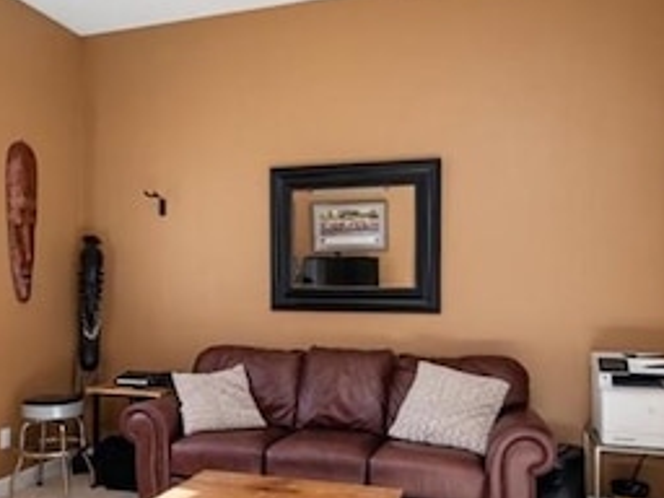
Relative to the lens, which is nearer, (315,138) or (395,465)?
(395,465)

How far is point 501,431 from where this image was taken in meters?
3.09

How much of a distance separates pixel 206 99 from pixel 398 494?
2.91 metres

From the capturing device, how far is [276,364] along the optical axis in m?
3.92

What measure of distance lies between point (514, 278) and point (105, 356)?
2.77 m

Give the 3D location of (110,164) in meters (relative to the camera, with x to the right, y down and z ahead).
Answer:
(-1.58, -0.58, 4.69)

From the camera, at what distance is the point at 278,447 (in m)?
3.32

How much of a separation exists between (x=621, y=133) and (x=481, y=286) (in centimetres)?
110

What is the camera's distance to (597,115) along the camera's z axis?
3.89 metres

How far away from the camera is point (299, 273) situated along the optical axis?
4.24 m

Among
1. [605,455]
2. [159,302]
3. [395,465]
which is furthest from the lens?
[159,302]

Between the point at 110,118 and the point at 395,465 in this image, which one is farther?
the point at 110,118

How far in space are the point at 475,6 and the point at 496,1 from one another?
11 centimetres

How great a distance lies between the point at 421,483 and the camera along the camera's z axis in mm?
3074

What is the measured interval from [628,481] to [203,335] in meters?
2.60

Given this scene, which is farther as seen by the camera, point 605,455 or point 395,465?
point 605,455

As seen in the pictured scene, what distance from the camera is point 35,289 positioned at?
4.20 meters

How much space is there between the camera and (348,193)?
13.8 ft

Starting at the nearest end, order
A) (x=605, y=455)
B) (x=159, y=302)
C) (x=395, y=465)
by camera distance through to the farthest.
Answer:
(x=395, y=465), (x=605, y=455), (x=159, y=302)

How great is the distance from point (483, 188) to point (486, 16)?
0.97m

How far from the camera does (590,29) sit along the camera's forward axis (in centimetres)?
390

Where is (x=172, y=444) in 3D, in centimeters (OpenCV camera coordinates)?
(-85, 104, 346)

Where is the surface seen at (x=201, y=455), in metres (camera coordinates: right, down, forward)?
(-0.68, 1.06, 3.38)
